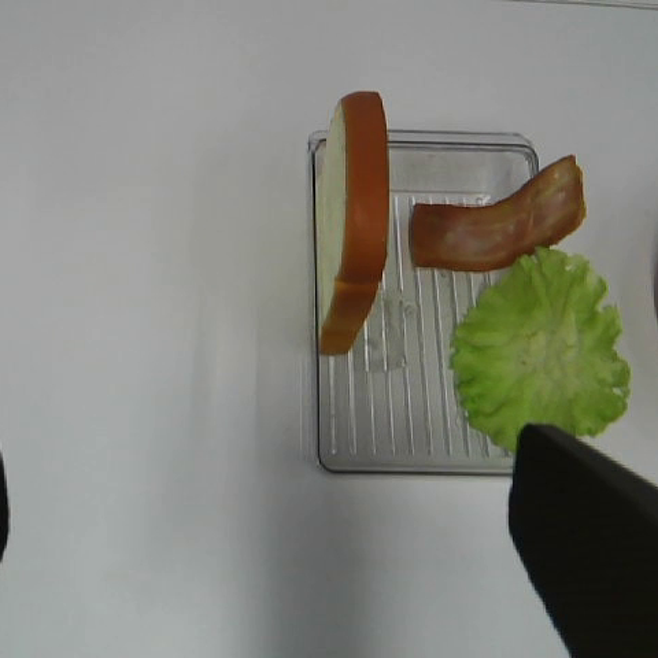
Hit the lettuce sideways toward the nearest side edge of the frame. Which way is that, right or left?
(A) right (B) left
A
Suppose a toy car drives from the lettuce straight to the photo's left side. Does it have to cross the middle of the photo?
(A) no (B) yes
B
